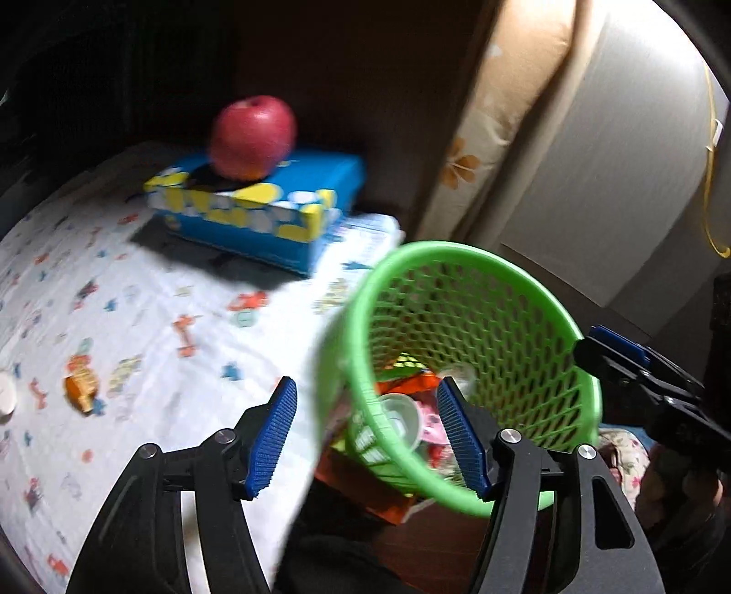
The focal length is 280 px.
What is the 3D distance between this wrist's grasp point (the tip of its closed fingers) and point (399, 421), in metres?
0.248

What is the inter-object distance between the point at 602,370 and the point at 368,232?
296 mm

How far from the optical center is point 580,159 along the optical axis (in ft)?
1.183

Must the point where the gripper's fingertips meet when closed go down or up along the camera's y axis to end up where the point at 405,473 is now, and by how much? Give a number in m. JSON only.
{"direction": "down", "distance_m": 0.059}

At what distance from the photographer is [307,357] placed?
0.230m

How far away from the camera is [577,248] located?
1.610 feet

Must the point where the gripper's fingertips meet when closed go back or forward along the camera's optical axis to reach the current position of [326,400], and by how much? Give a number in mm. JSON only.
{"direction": "forward", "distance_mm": 79}

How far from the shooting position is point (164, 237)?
29.3cm

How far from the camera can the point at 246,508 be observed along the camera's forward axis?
0.149 meters

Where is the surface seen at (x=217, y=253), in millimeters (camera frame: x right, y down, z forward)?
(-171, -67, 291)

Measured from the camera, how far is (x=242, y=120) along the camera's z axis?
18.7cm

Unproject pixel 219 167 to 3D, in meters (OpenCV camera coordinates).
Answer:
(-0.135, -0.133, 0.212)

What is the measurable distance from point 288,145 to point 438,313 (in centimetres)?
26.6

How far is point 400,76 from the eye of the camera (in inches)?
9.11

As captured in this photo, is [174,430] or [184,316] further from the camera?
[184,316]

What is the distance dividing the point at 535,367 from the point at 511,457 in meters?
0.297

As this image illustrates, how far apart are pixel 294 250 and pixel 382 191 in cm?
16.2

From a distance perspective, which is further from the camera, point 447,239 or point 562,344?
point 447,239

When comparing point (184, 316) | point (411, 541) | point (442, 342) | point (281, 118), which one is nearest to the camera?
point (281, 118)

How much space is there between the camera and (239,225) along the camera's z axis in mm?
239

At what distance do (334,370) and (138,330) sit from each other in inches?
8.02

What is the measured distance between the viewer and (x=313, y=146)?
306 mm

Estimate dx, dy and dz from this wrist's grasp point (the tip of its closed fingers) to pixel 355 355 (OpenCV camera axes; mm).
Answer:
(-6, -6, 53)

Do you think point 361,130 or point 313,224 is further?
point 361,130

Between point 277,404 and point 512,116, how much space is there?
648 mm

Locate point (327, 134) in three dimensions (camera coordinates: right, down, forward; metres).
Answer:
(-0.047, -0.226, 0.307)

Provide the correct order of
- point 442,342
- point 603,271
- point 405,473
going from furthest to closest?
point 603,271, point 442,342, point 405,473
